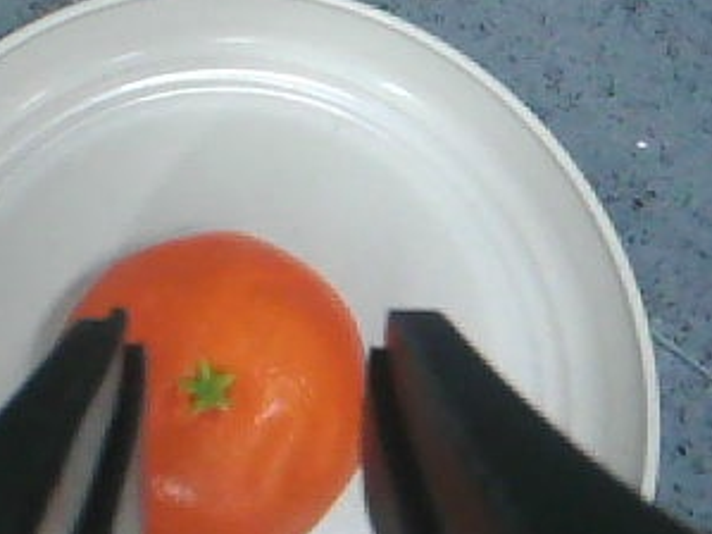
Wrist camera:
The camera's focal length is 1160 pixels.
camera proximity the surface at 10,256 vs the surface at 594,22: The surface at 10,256.
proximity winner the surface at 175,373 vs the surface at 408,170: The surface at 175,373.
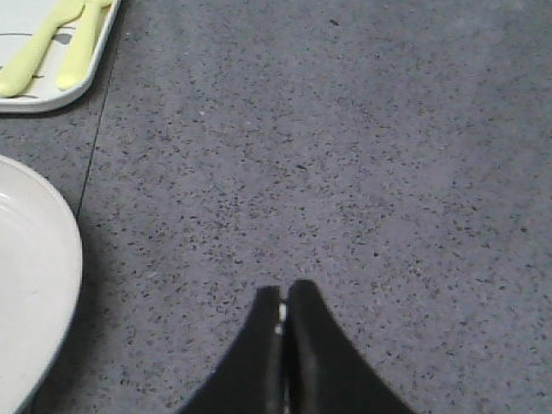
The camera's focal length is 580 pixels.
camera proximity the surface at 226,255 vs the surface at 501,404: The surface at 501,404.
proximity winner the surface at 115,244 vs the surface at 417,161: The surface at 115,244.
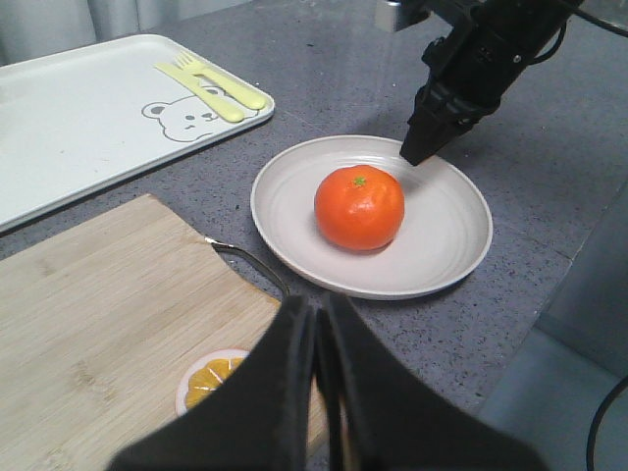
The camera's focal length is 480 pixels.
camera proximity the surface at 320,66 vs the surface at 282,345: The surface at 282,345.
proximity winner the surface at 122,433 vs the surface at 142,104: The surface at 122,433.
